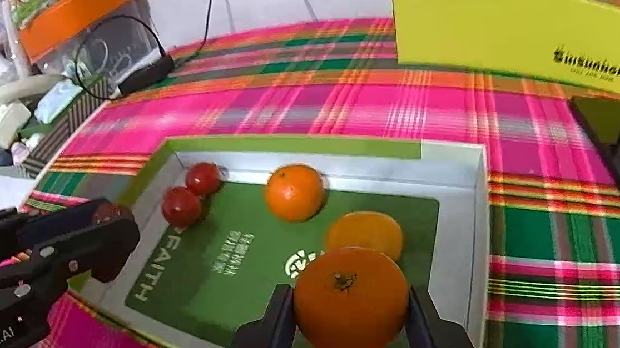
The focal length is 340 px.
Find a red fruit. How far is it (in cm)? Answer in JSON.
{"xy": [202, 180], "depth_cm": 23.4}
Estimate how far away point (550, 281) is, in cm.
16.2
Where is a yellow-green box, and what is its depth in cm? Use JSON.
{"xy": [467, 12], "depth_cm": 27.1}
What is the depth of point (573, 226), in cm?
18.1
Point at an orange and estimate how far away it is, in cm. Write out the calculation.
Location: (350, 295)
Endpoints: (293, 303), (407, 303)
Span in pixels = 407 - 293 = 114 px
Real span ≈ 3.8 cm
Distance = focal length * real span / span in pixels = 340 * 3.8 / 114 = 11.3 cm
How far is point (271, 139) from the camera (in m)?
0.226
